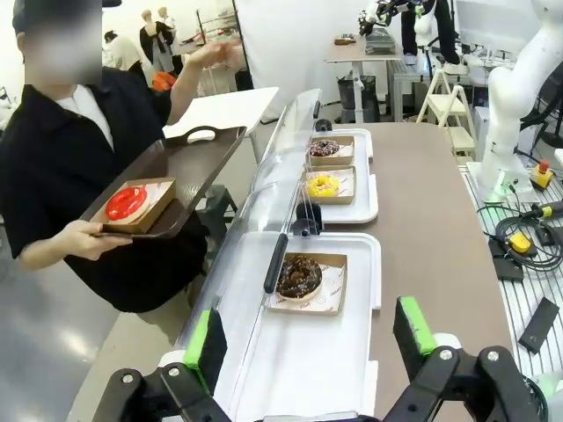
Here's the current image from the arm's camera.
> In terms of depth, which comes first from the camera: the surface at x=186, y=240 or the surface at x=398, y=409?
The surface at x=398, y=409
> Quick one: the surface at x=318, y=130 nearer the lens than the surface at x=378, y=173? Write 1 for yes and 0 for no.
0
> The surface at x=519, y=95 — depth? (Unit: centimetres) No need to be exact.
About 65 centimetres
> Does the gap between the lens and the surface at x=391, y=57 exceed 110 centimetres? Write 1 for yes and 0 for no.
1
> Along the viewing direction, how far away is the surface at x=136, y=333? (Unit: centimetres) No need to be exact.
About 157 centimetres
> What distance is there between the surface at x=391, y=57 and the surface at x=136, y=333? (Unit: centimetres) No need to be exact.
About 231 centimetres
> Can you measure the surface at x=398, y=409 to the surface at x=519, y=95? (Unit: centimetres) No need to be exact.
About 93 centimetres
